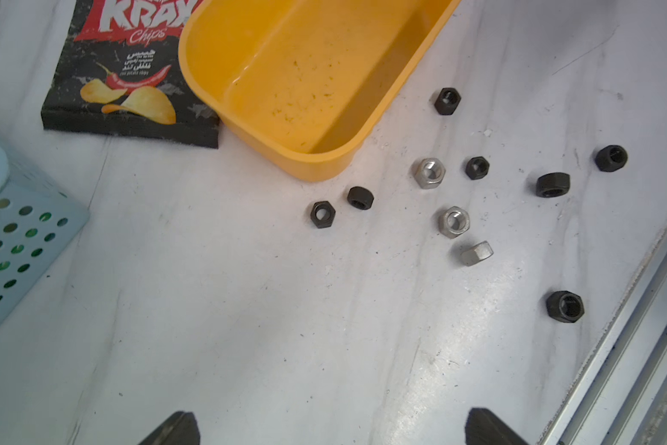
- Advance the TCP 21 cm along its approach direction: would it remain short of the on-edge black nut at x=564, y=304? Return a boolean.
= False
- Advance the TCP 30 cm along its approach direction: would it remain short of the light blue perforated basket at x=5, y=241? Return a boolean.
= False
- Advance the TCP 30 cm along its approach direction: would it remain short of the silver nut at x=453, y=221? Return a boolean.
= False
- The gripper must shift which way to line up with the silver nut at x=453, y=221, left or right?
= right
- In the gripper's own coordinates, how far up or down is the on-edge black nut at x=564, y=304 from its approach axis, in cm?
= 6.4 down
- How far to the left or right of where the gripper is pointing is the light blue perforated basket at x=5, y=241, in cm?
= 23.0 left
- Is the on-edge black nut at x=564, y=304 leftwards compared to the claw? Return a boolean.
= False
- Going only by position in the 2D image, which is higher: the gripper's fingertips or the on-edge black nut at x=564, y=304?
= The on-edge black nut at x=564, y=304
